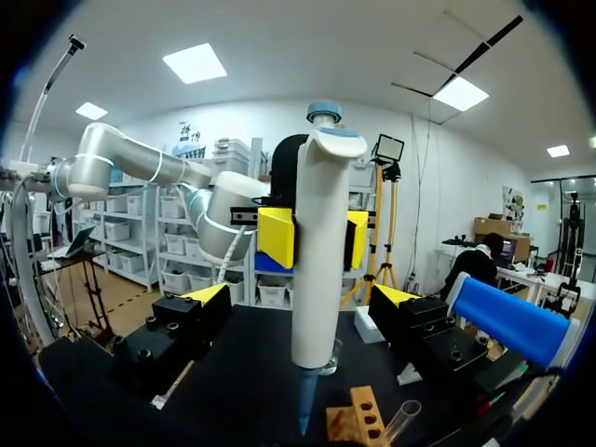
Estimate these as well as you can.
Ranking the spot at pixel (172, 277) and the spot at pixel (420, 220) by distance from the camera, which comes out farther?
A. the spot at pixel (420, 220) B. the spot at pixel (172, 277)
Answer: A
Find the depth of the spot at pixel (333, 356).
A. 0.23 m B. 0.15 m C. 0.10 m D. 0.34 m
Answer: D
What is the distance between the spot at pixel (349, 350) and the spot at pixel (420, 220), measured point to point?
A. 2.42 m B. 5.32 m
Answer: A
